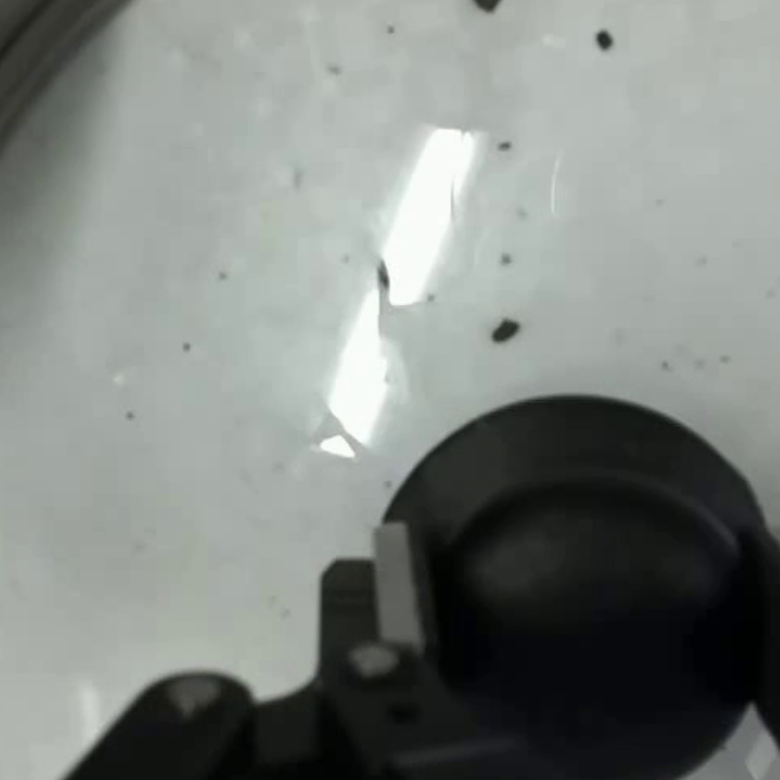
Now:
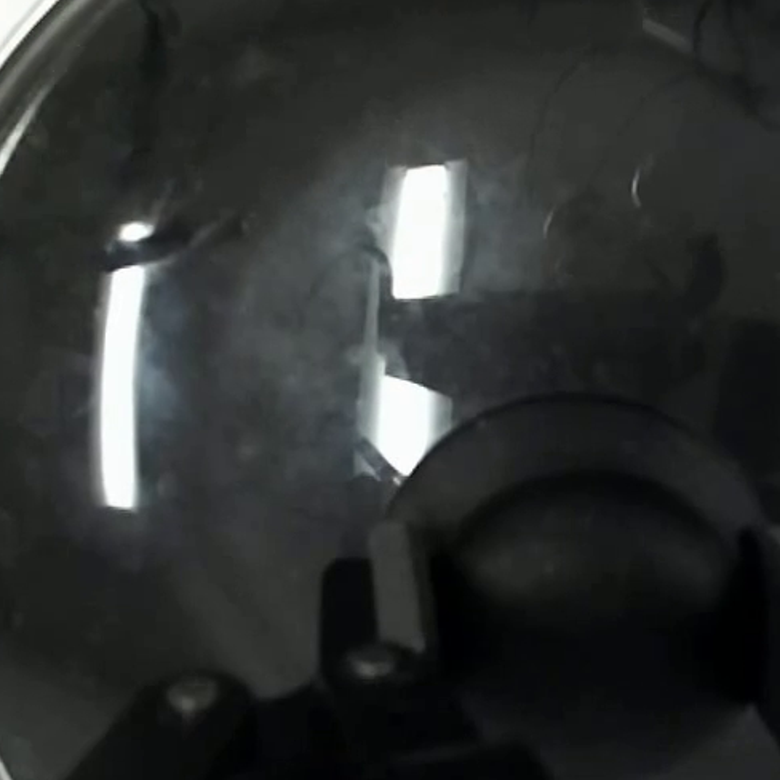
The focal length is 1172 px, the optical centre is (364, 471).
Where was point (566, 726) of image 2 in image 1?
moved
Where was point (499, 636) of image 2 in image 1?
moved
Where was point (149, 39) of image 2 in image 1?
out of view
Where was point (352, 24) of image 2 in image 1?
out of view
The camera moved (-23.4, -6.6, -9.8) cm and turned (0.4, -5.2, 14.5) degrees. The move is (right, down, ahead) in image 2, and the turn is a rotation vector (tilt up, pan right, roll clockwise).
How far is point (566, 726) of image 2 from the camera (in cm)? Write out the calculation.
Same point in image 1: it moved, so can't triangulate
Depth ≈ 15.8 cm
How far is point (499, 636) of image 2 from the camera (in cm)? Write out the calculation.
Same point in image 1: it moved, so can't triangulate
Depth ≈ 15.9 cm
